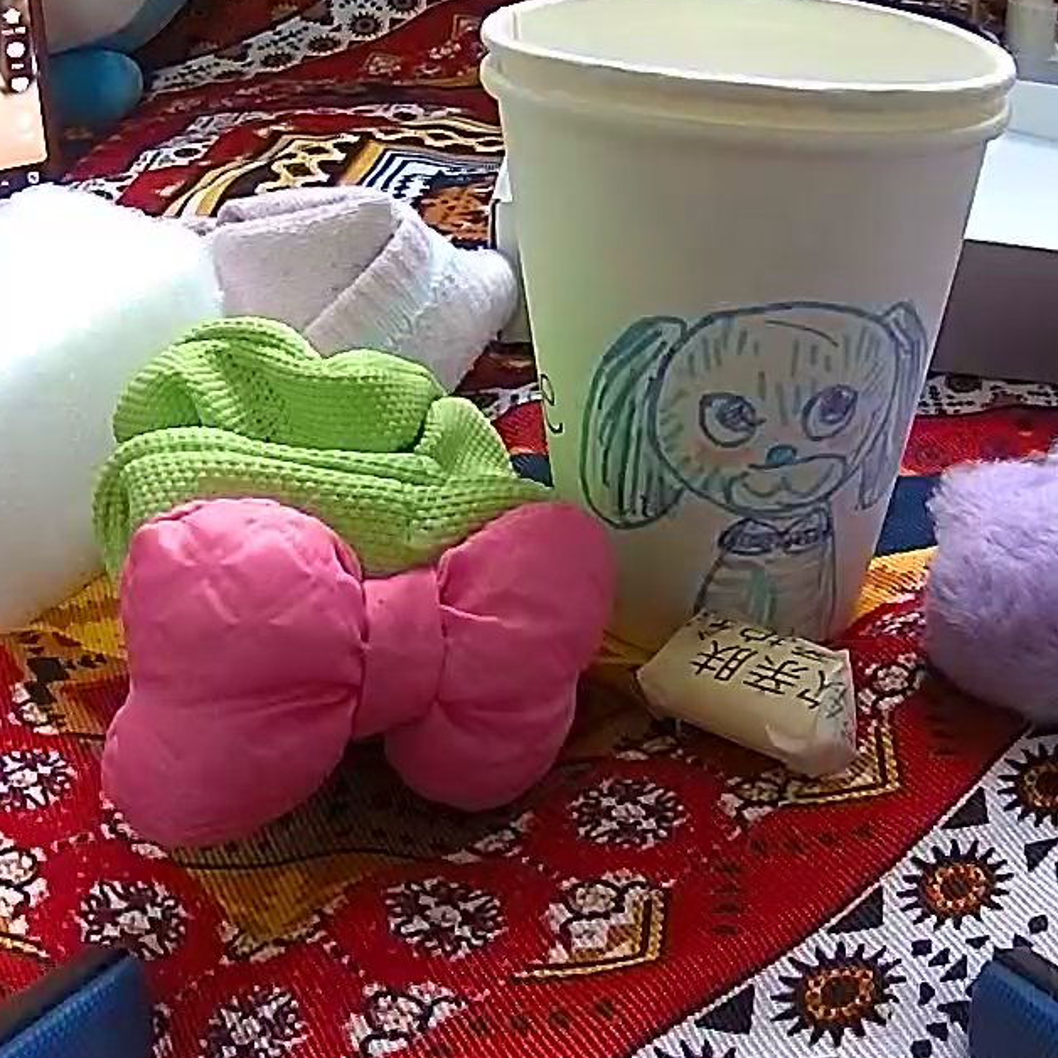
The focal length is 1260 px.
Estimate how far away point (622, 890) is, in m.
0.17
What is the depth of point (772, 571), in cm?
19.4
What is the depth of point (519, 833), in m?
0.18
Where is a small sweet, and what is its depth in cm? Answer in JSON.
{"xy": [767, 691], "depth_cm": 18.3}
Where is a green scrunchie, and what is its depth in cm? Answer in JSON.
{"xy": [235, 388], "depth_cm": 18.1}
